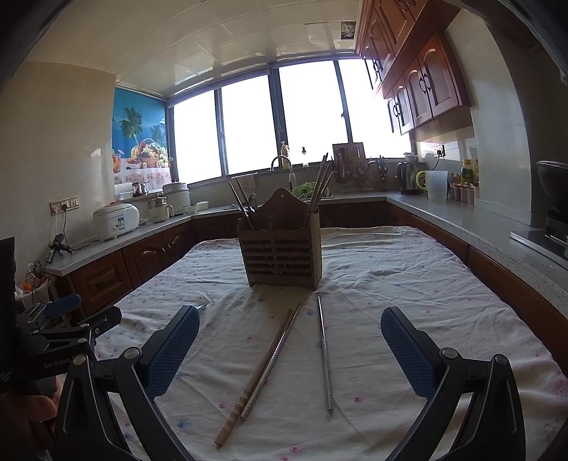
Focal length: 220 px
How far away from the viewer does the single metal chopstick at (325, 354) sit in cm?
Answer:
Roughly 23.2 centimetres
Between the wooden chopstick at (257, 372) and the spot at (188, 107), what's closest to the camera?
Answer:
The wooden chopstick at (257, 372)
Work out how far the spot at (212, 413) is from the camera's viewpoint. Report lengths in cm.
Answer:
Roughly 15.9 centimetres
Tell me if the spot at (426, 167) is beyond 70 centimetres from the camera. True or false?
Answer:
True
